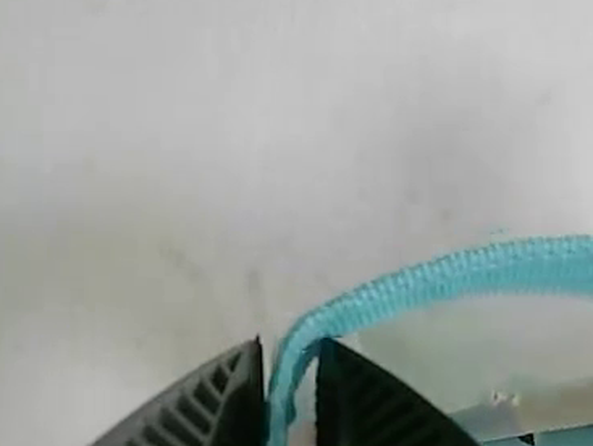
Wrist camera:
Question: Give me the range from the camera to pixel (162, 430). A rough figure will do. Tell me briefly.
Answer: The photo places pixel (162, 430) at a depth of 4 inches.

Question: Give me the range from the camera to pixel (152, 309). A rough figure will do. Tell me briefly.
Answer: The photo places pixel (152, 309) at a depth of 12 inches.

Question: Give me the range from the camera to pixel (21, 63). A rough figure will do. Tell me briefly.
Answer: The photo places pixel (21, 63) at a depth of 12 inches.

Question: Give me the range from the camera to pixel (83, 429). A rough figure will do. Tell me briefly.
Answer: The photo places pixel (83, 429) at a depth of 11 inches.

Question: Give me the range from the camera to pixel (500, 109). A rough figure will do. Tell me briefly.
Answer: The photo places pixel (500, 109) at a depth of 12 inches.

Question: Give me the range from the camera to pixel (2, 335). A rough figure will do. Tell me briefly.
Answer: The photo places pixel (2, 335) at a depth of 12 inches.

